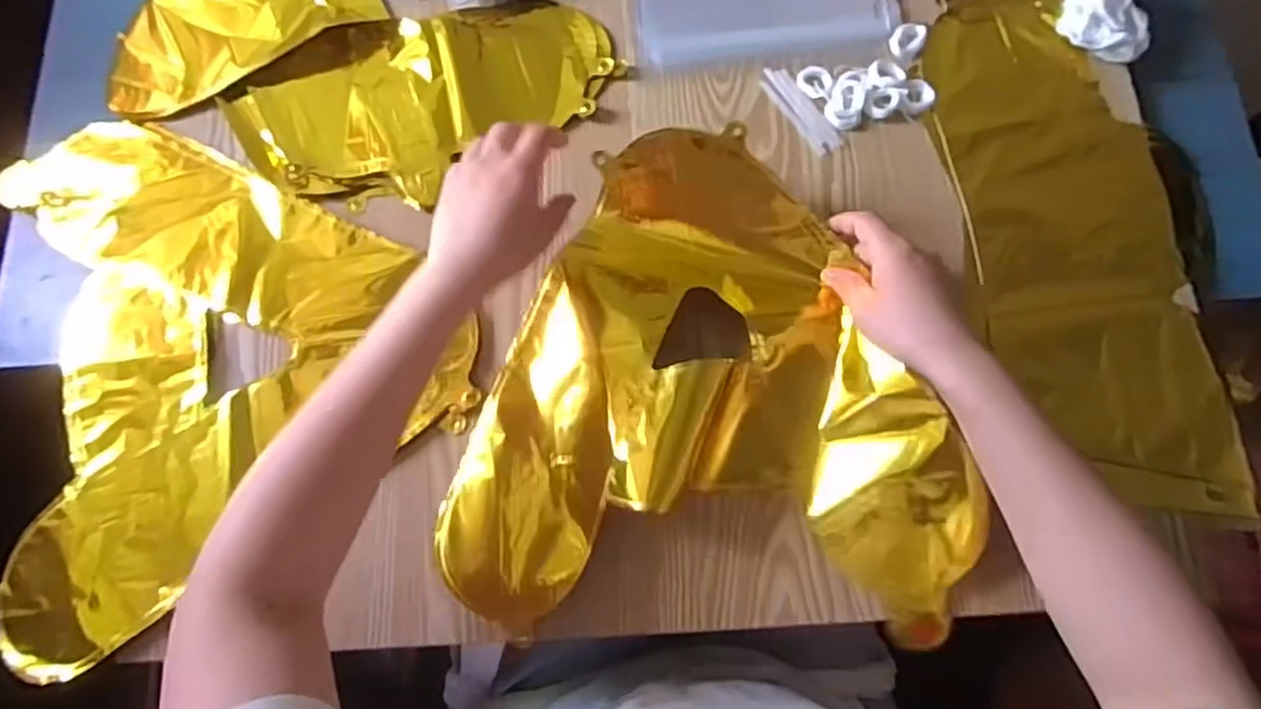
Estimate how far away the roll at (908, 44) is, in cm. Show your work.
Opposite edges: (888, 40), (926, 40)
Real size ≈ 3.0 cm
Size in pixels = 926 − 888 = 38 px
Focal length ≈ 700 px
Distance = focal length × real size ÷ size in pixels = 700 × 3.0 ÷ 38 = 55.3 cm
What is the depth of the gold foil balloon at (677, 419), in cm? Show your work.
Opposite edges: (437, 516), (987, 516)
Real size ≈ 37.3 cm
Size in pixels = 987 − 437 = 550 px
Distance = focal length × real size ÷ size in pixels = 700 × 37.3 ÷ 550 = 47.5 cm
